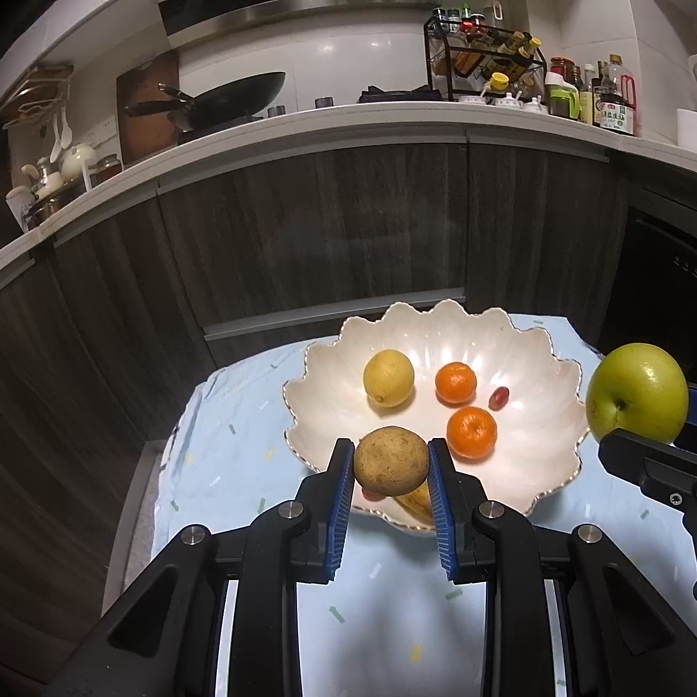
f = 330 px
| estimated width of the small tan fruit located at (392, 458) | 0.025 m. |
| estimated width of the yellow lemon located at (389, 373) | 0.051 m. |
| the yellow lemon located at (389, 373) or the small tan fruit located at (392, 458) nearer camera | The small tan fruit. |
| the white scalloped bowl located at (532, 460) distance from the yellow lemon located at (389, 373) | 0.161 m. |
